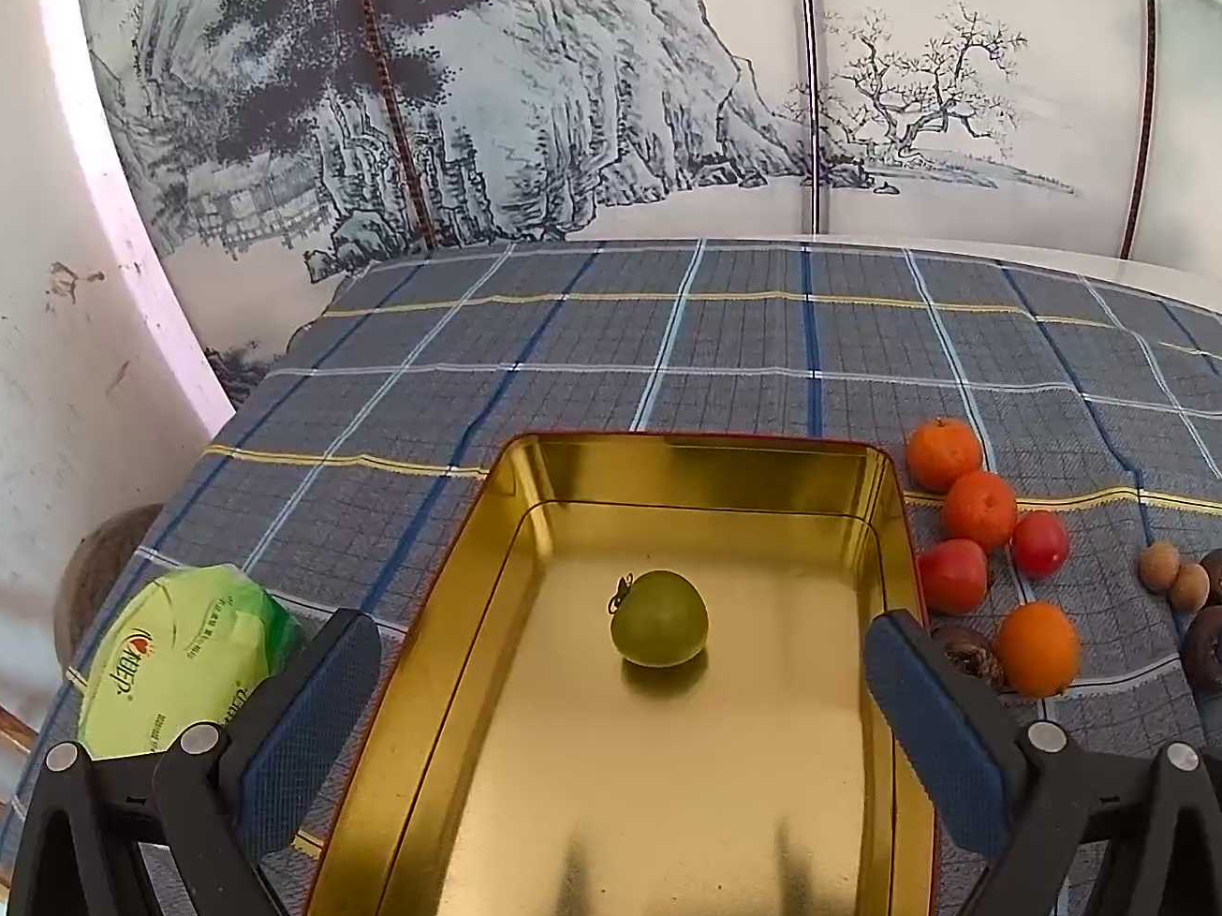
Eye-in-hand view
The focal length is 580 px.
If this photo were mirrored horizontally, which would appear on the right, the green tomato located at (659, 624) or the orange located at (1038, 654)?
the green tomato
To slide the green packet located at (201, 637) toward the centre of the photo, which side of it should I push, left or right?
left
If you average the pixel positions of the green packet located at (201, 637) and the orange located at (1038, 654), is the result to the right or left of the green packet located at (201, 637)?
right
